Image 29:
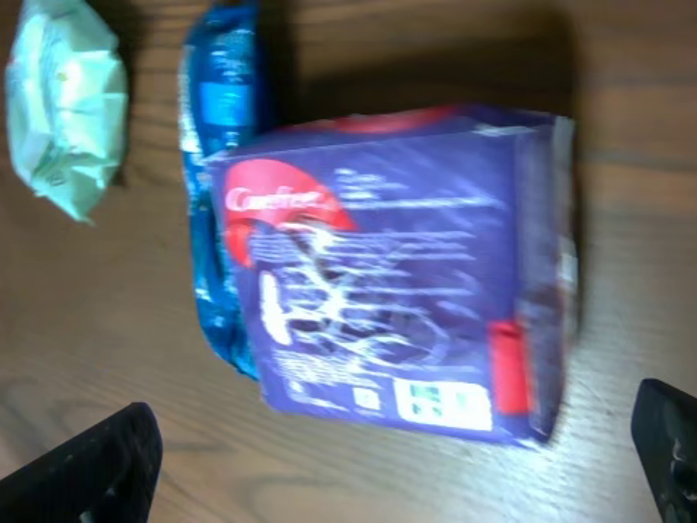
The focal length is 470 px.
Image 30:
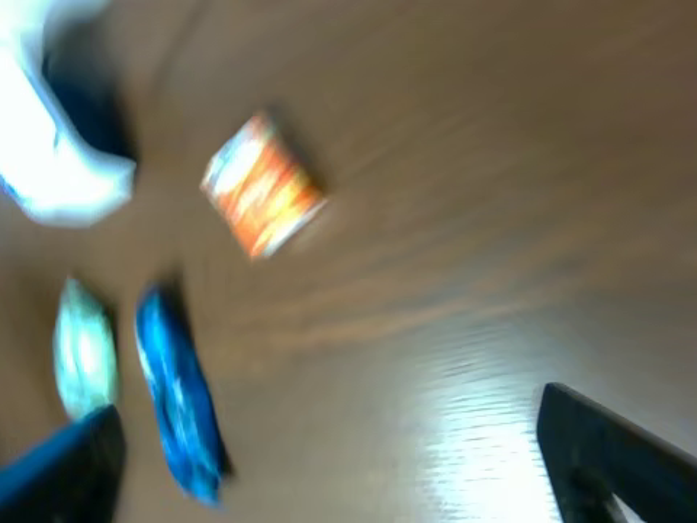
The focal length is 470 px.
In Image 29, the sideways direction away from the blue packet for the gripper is right.
